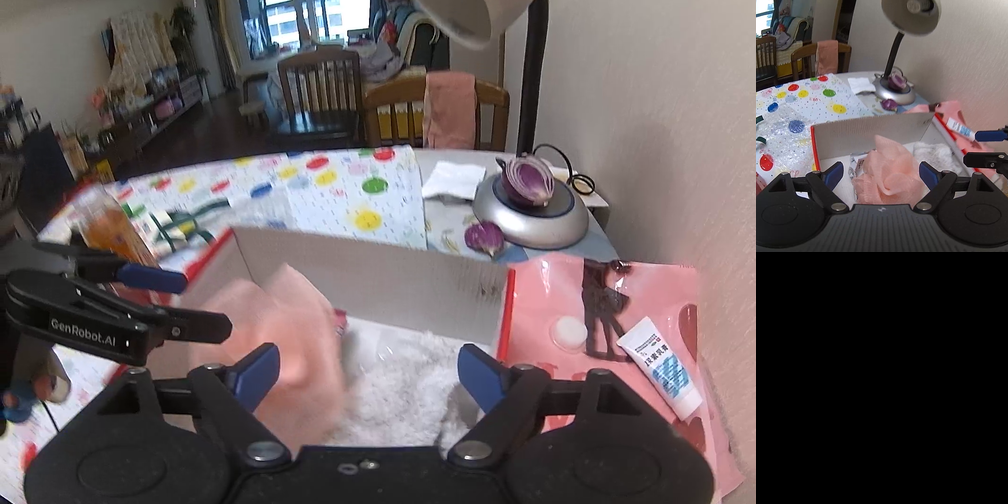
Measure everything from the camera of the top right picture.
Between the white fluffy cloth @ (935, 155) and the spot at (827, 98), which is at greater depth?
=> The spot at (827, 98)
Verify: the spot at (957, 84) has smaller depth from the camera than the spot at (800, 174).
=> No
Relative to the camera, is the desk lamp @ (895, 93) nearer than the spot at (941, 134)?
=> No
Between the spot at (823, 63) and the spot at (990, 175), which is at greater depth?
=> The spot at (823, 63)
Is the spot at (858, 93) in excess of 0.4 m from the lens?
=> Yes
